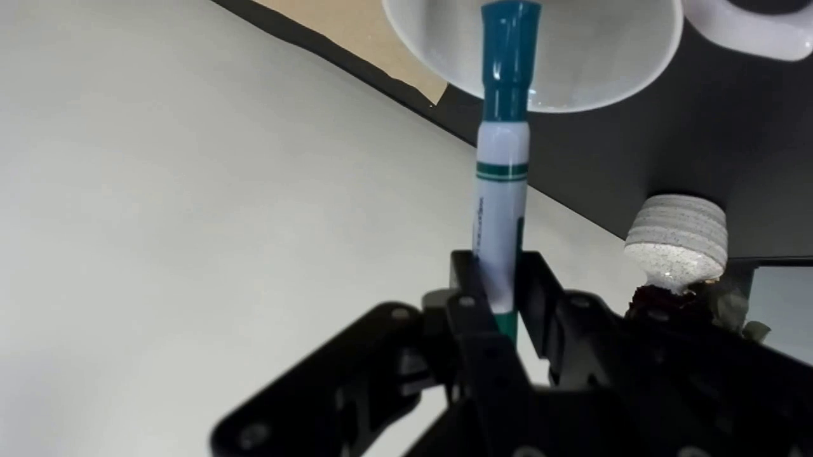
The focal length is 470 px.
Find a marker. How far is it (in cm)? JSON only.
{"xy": [503, 245], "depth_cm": 15.4}
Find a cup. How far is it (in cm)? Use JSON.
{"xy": [608, 42], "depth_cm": 16.5}
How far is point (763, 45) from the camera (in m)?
0.131
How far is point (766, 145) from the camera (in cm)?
29.8
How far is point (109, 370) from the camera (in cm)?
44.6
